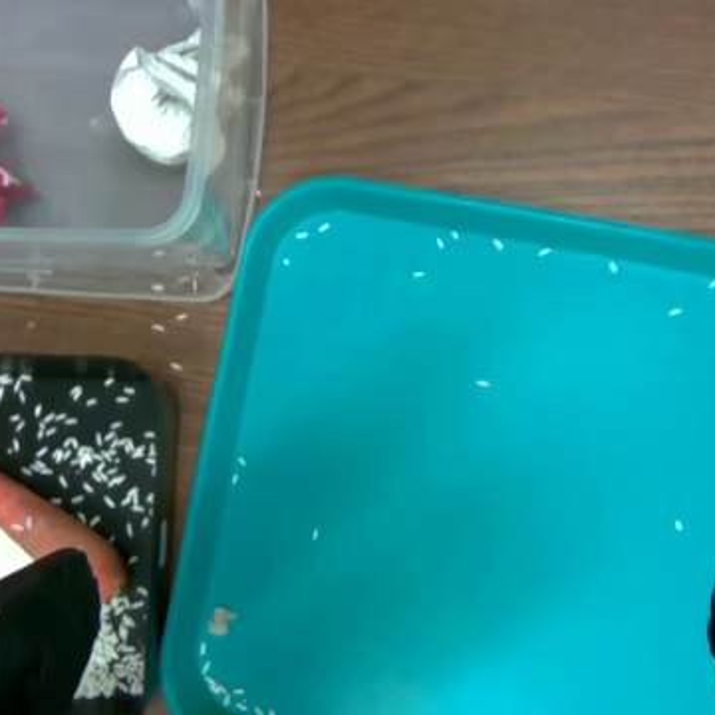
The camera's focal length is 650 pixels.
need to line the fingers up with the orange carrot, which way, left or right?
I'm going with left.
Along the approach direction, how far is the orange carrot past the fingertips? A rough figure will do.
0.18 metres from the fingertips.
